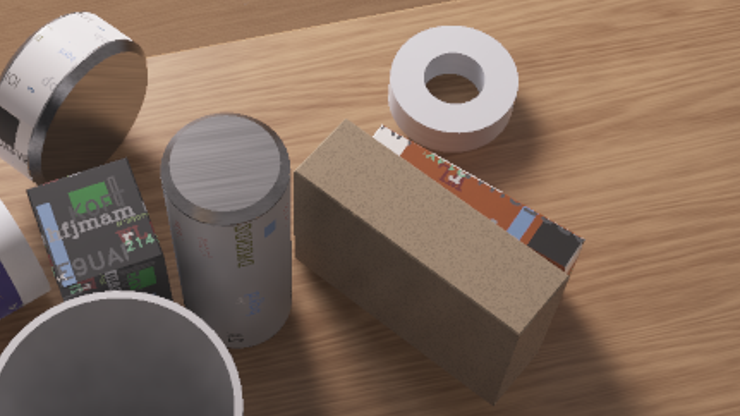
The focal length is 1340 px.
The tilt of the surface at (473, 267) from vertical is 90°.
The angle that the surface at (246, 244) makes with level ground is 90°.
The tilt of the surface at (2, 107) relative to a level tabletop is 50°.
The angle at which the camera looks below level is 61°.
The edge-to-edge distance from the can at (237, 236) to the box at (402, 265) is 0.4 in.
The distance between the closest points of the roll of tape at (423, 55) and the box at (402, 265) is 2.2 in.
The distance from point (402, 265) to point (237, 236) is 3.4 in.
